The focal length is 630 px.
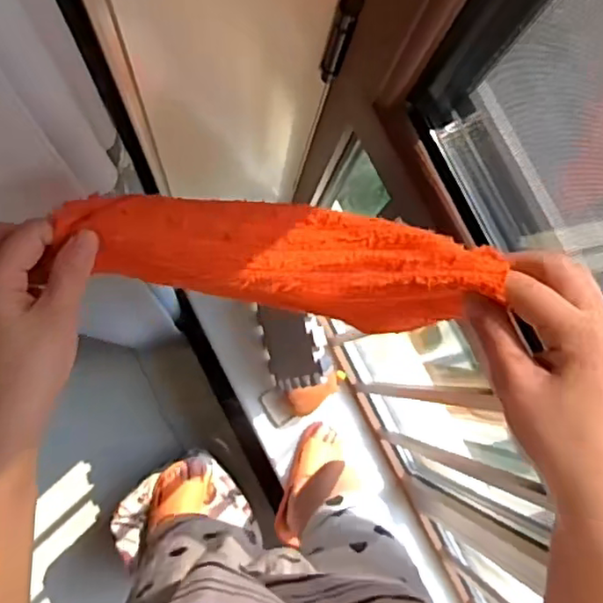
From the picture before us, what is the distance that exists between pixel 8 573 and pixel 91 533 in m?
1.537

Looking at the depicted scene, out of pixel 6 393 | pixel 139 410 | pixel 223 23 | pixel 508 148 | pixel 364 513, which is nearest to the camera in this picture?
pixel 6 393

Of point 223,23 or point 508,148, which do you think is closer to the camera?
point 508,148

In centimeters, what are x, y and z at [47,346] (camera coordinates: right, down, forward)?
(-14.2, 2.5, 35.2)

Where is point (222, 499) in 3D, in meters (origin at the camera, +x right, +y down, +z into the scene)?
(-0.180, 0.453, 1.437)

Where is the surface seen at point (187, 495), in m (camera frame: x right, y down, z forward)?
(-0.254, 0.432, 1.402)

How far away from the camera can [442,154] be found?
0.541 m

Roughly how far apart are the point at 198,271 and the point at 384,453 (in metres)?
1.133

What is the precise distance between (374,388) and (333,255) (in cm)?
106.6

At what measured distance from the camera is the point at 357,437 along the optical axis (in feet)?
4.642

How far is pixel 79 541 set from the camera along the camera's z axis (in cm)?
173.2

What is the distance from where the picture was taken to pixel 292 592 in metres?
0.464

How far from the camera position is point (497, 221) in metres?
0.542

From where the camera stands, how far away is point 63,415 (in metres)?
1.678

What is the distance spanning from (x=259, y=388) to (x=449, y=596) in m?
0.632

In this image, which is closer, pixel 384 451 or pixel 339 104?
pixel 339 104

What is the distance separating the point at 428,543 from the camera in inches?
56.33

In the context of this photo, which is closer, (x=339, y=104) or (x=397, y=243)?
(x=397, y=243)

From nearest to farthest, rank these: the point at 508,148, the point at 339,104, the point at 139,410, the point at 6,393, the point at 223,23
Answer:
the point at 6,393, the point at 508,148, the point at 339,104, the point at 223,23, the point at 139,410

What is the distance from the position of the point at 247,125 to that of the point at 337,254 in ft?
2.719

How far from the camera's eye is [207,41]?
1080 millimetres

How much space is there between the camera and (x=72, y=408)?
66.21 inches

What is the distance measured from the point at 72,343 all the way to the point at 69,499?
1.482 m
